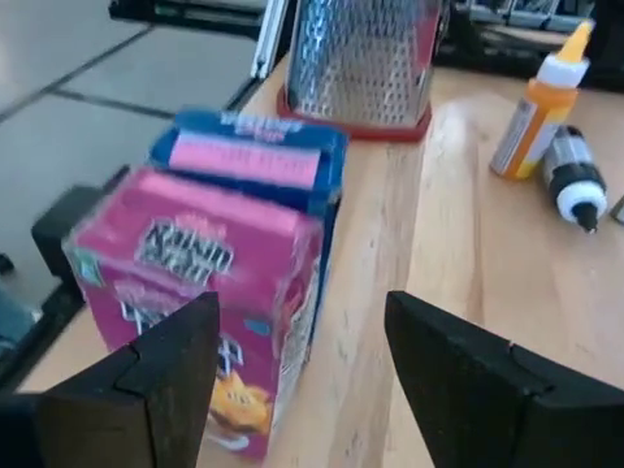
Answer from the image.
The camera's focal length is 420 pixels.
> Would a small rightward shift of the gripper, as seen by the wrist camera, take it toward or away from the tiny bottle @ (546,105)?
toward
> Sweeping sideways from the photo's centre, which direction gets you to the edge without ever passing the tiny bottle @ (546,105), left or right?
left
